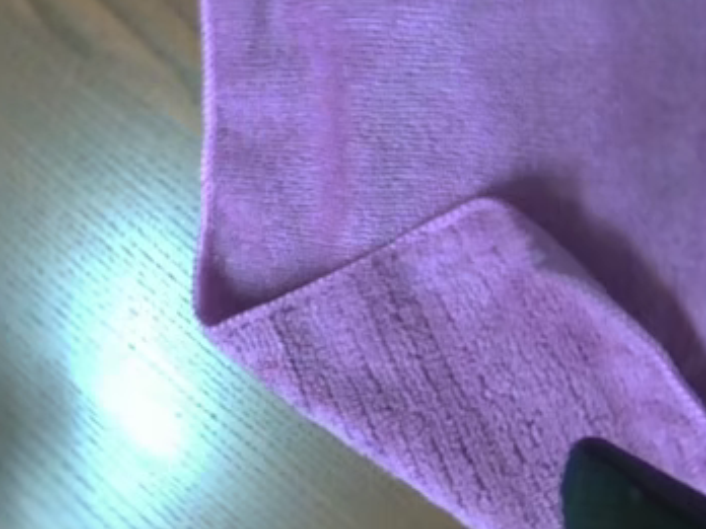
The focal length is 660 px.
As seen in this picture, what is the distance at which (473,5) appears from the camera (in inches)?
7.80

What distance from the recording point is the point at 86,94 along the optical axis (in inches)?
8.62

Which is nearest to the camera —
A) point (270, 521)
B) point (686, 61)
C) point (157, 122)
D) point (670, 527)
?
point (670, 527)

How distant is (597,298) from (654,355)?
0.023 metres

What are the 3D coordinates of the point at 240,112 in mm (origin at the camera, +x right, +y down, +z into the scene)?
(-38, -50, 214)

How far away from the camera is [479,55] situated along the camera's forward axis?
0.659ft

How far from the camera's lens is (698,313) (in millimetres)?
209

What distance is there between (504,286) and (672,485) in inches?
5.23

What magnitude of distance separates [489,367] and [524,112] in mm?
81

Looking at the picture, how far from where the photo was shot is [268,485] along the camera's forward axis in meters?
0.242

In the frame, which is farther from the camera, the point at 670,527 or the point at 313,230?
the point at 313,230

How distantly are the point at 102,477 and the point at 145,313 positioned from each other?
7.3 centimetres

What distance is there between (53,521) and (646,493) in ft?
0.824

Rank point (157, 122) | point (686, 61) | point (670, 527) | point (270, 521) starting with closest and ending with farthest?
point (670, 527) < point (686, 61) < point (157, 122) < point (270, 521)

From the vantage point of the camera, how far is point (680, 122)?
19.8 cm

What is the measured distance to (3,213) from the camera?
0.765 ft

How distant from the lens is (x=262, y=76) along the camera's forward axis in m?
0.210

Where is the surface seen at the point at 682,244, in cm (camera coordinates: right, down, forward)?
(9.4, -0.6, 20.6)

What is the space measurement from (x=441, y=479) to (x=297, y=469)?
0.051 meters

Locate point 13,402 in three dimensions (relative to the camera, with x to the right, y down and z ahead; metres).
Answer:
(-0.137, 0.056, 0.250)

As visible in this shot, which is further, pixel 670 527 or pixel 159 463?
pixel 159 463

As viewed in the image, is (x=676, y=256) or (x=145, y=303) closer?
(x=676, y=256)

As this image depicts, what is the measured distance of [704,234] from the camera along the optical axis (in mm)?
204
